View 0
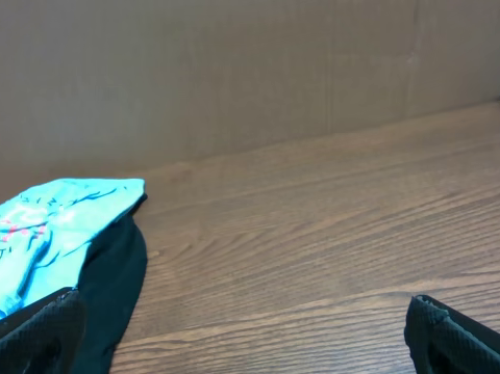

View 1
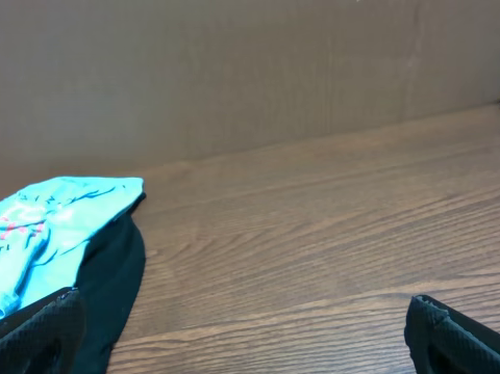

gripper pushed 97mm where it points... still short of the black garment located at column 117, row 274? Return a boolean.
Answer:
true
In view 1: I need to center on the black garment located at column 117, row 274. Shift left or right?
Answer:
left
